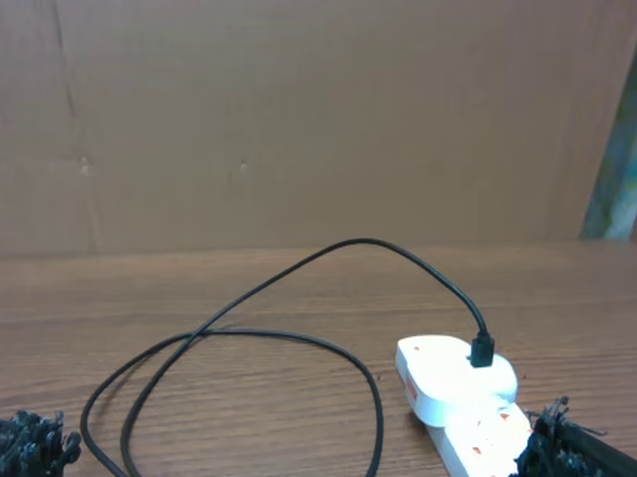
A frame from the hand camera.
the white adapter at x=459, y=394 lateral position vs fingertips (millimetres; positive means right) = 103
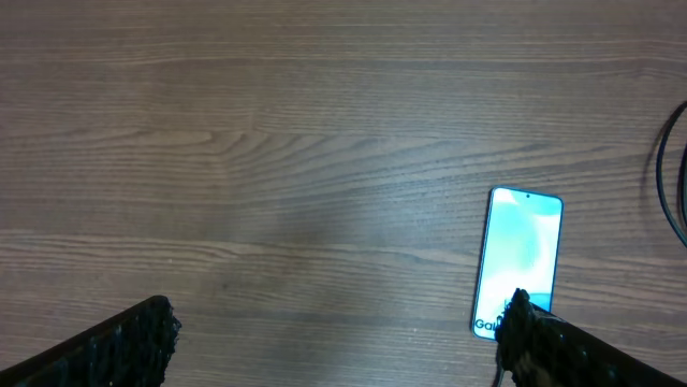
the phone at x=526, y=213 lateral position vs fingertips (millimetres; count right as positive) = 191
